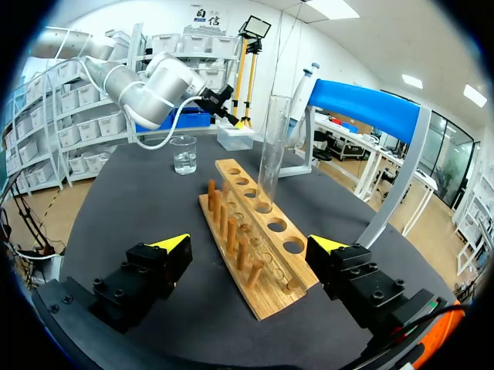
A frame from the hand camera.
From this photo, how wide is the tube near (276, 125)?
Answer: 0.019m.
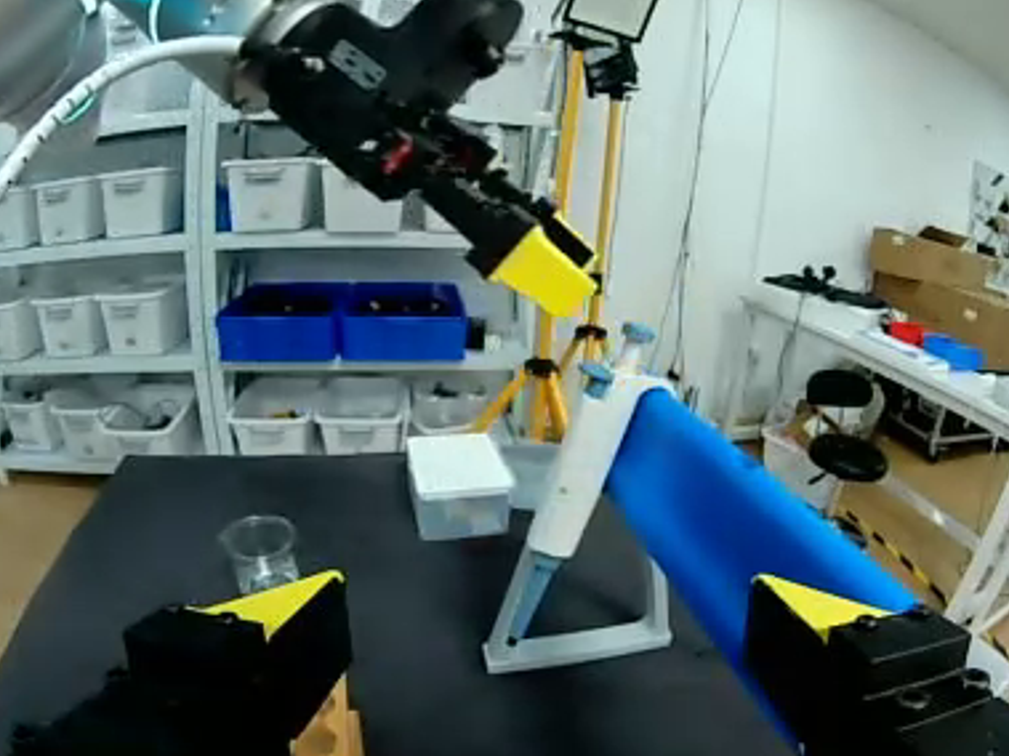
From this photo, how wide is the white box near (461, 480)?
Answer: 0.108m.
